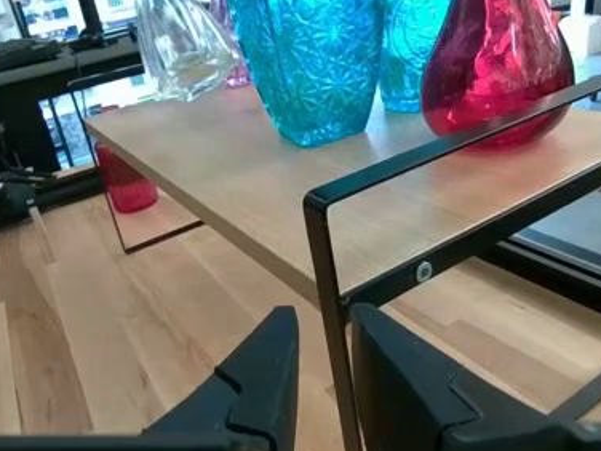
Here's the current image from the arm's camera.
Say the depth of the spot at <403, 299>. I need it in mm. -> It's 405 millimetres away.
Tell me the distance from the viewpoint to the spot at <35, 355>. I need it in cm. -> Close to 40.3 centimetres.
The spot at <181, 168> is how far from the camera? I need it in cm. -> Somewhere near 30.1 centimetres.
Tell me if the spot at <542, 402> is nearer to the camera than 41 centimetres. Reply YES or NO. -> YES
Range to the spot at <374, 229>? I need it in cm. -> 20.0 centimetres, roughly.
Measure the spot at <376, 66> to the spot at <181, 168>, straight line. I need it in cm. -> approx 12.5 centimetres
